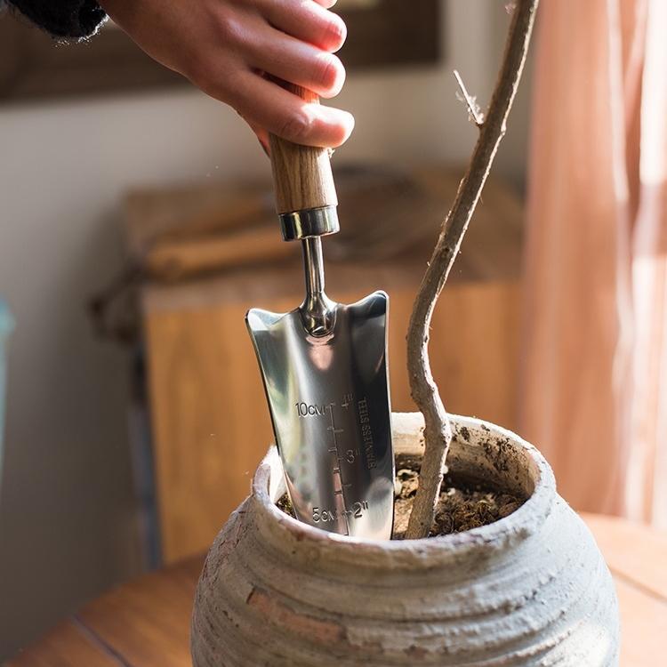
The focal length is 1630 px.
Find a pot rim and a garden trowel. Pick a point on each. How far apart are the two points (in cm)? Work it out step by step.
Pot rim: at (435, 543), depth ≈ 67.7 cm
Garden trowel: at (327, 368), depth ≈ 76.8 cm
Offset across the image ≈ 8.4 cm
Depth offset = 76.8 − 67.7 = 9.1 cm
Straight-line distance = √(offset across the image² + depth offset²) = √(8.4² + 9.1²) = 12.4 cm
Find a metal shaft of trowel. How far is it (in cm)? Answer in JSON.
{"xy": [316, 290], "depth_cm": 76.9}
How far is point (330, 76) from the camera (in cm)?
75.4
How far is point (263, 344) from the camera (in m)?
0.760
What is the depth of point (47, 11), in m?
0.942
